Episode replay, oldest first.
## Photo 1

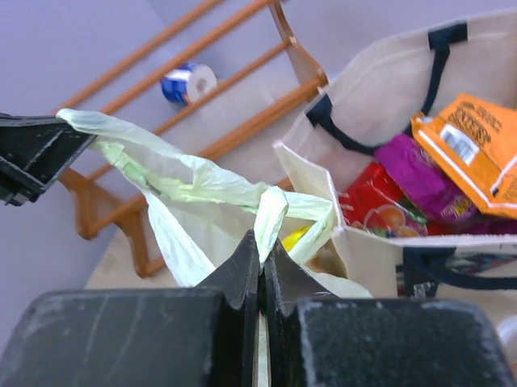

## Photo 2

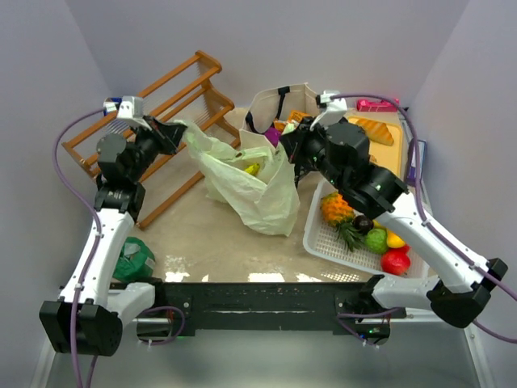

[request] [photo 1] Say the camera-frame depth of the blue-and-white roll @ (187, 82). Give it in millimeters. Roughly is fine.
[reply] The blue-and-white roll @ (187, 82) sits about 762mm away.
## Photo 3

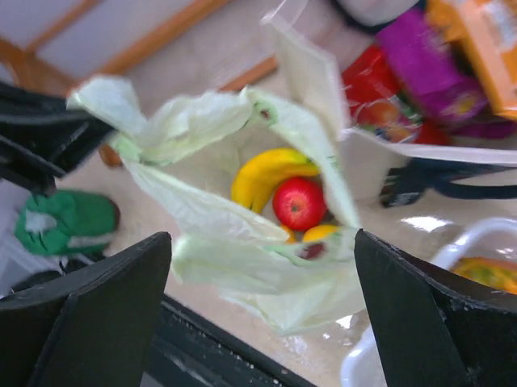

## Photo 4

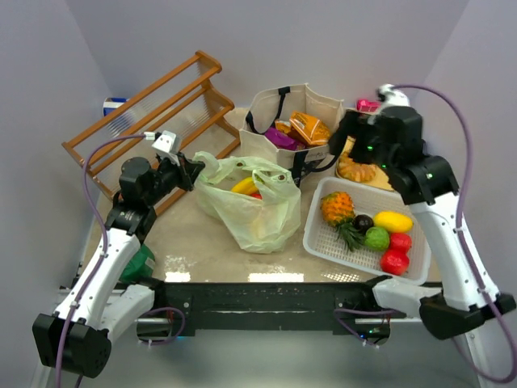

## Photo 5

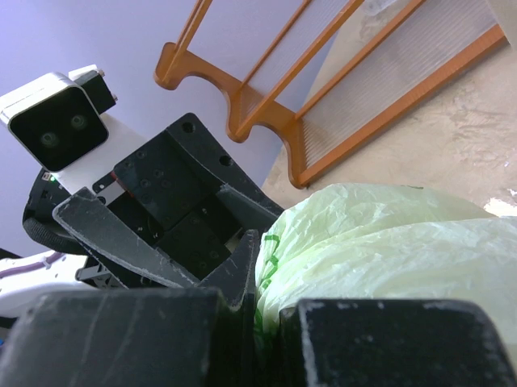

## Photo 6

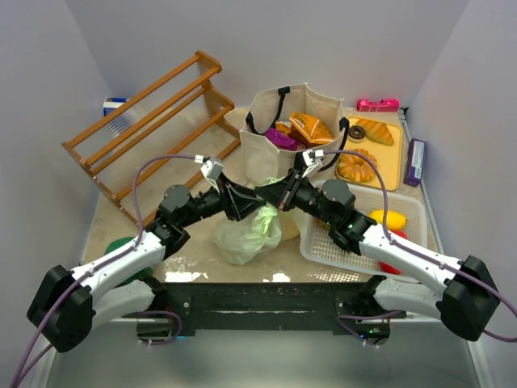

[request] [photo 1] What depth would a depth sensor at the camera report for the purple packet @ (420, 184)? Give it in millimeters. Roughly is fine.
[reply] 371mm.
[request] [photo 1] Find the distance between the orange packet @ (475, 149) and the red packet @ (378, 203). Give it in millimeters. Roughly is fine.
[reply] Best guess: 153mm.
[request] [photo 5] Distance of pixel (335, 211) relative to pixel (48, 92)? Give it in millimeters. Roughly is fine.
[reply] Close to 162mm.
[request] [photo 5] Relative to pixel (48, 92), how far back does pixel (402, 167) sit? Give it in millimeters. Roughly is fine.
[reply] Pixel (402, 167) is 254mm farther back.
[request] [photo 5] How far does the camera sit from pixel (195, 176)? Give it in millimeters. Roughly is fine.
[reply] Looks like 198mm.
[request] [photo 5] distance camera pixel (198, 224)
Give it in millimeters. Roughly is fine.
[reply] About 194mm from the camera.
